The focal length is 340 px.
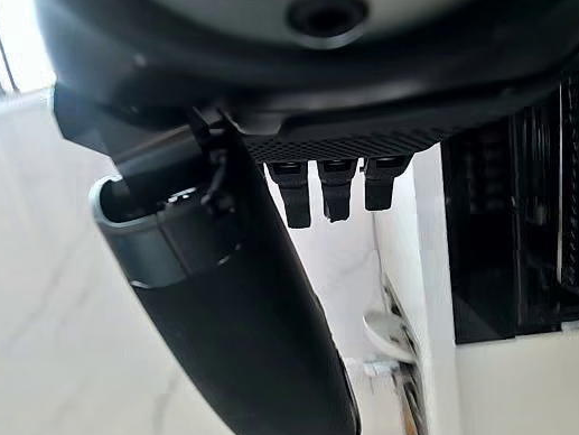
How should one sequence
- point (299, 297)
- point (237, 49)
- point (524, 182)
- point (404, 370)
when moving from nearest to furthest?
point (237, 49) → point (299, 297) → point (524, 182) → point (404, 370)

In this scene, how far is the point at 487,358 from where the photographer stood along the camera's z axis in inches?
21.60

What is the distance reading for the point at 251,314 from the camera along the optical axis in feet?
0.220

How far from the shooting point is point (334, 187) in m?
0.160

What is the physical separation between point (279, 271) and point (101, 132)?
0.041m

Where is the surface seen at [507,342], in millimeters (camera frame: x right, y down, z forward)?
(357, 205, 542)

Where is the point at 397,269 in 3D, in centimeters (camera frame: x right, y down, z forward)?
(22.3, 11.0, 70.1)

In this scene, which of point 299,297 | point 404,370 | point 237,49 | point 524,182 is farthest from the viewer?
point 404,370

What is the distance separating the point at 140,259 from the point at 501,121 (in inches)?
21.16

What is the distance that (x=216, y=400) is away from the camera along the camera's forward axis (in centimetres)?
7.6

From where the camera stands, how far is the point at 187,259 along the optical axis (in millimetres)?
62

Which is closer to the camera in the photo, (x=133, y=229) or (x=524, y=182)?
(x=133, y=229)

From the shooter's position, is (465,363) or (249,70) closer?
(249,70)

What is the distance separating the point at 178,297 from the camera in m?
0.064

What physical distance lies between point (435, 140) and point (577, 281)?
607 mm

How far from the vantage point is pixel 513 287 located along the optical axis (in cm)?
52.1

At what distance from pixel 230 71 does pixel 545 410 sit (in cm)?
76.6

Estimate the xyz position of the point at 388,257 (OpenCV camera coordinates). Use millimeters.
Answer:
(238, 98, 818)

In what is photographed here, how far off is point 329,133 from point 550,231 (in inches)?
22.76

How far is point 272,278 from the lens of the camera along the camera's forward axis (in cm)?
6.9

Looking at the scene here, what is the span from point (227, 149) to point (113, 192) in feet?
0.078

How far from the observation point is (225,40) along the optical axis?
4.8 centimetres

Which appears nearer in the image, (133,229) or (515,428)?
(133,229)
